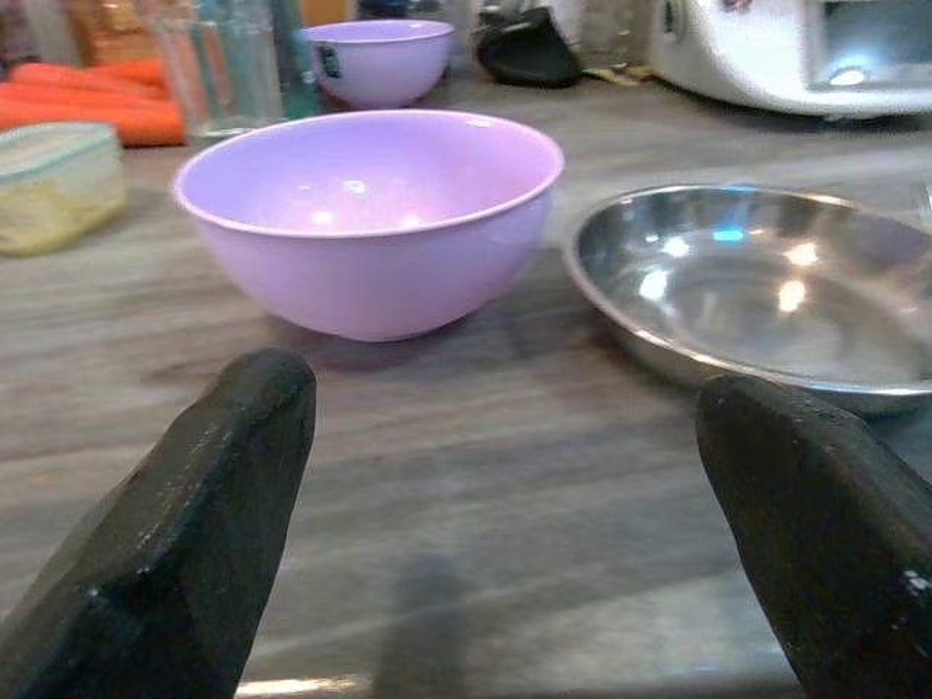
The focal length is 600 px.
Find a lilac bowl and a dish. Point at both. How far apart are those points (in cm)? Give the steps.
Lilac bowl: at (373, 217), depth: about 27.0 cm
Dish: at (756, 286), depth: about 23.2 cm
Gap in the image plane: about 16.0 cm
Depth gap = 27.0 - 23.2 = 3.8 cm
Straight-line distance = sqrt(gap in the image plane^2 + depth gap^2) = sqrt(16.0^2 + 3.8^2) = 16.4 cm
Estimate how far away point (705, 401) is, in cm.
9.8
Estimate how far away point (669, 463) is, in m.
0.167
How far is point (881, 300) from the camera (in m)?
0.218
